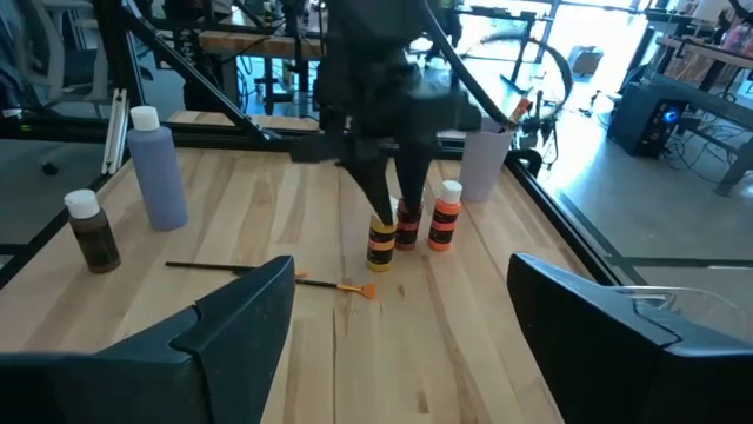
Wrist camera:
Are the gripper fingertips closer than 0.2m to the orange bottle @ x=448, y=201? Nope.
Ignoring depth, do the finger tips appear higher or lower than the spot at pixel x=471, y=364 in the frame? Higher.
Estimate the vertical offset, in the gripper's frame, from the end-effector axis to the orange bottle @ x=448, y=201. Down by 0.114m.
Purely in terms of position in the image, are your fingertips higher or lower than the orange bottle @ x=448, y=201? Lower.
